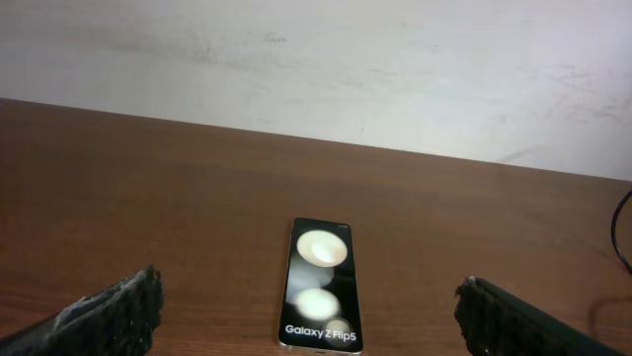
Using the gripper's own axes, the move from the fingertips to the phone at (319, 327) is 0in right, 6in down and 5in forward.
